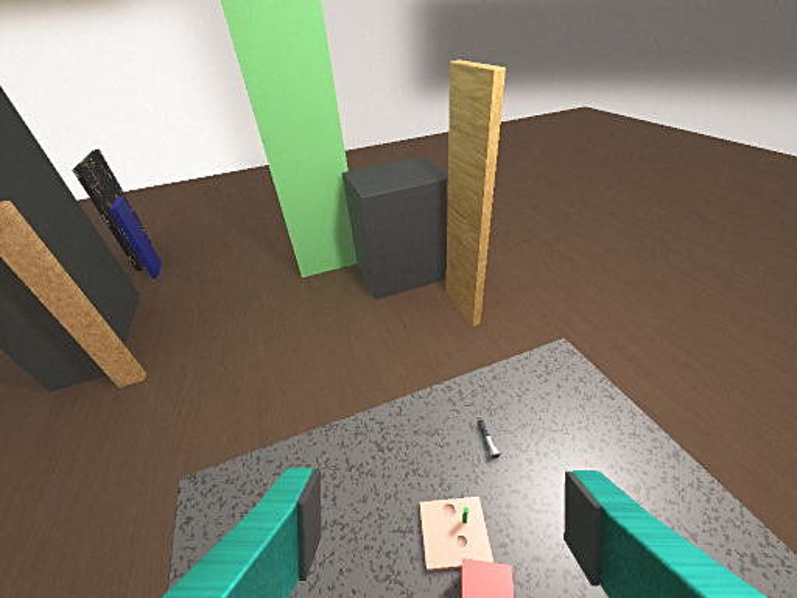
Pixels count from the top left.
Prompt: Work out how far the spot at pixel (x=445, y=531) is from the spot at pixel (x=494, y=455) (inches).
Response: 4.8

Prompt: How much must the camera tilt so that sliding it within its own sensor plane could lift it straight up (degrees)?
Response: 39

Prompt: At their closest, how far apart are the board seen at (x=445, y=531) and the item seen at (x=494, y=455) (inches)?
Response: 2.3

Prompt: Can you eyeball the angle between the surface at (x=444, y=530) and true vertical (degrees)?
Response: 90

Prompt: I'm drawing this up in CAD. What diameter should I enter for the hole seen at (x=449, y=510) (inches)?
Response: 0.6

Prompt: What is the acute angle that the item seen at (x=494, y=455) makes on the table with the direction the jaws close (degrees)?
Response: 77

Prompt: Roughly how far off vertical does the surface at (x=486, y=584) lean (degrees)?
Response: 90

